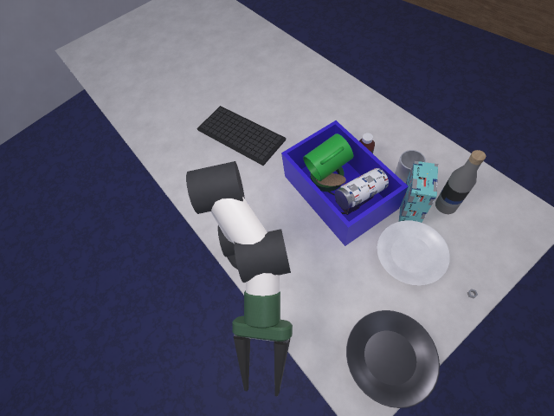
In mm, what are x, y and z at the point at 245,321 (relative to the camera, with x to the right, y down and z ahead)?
(-61, 219, 660)

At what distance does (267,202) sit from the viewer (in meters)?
1.05

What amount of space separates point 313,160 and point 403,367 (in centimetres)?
55.3

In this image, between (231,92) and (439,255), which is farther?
(231,92)

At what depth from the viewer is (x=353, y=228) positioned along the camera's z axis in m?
0.88

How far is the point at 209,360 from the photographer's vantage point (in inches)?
65.74

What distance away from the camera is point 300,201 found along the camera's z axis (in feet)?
3.41

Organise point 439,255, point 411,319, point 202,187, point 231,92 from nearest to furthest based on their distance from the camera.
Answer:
point 202,187 → point 411,319 → point 439,255 → point 231,92

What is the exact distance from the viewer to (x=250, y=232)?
25.29 inches

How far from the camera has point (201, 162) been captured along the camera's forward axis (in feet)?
3.80

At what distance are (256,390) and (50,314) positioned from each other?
121.8cm

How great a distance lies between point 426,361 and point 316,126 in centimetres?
78.0

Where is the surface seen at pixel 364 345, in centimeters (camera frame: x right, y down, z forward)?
(21.2, 33.1, 82.0)

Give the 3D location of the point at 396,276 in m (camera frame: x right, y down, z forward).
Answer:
(0.310, 0.176, 0.879)

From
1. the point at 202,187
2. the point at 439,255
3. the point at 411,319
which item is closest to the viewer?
the point at 202,187

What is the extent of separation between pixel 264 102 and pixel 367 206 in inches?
22.14

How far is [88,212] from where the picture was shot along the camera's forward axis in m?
2.18

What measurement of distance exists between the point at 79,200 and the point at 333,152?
1.96m

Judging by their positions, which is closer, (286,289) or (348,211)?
(286,289)

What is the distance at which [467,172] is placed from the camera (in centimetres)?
82.3

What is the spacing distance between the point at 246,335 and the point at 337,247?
0.40 m

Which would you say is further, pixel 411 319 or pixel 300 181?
pixel 300 181

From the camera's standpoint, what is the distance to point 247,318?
654mm
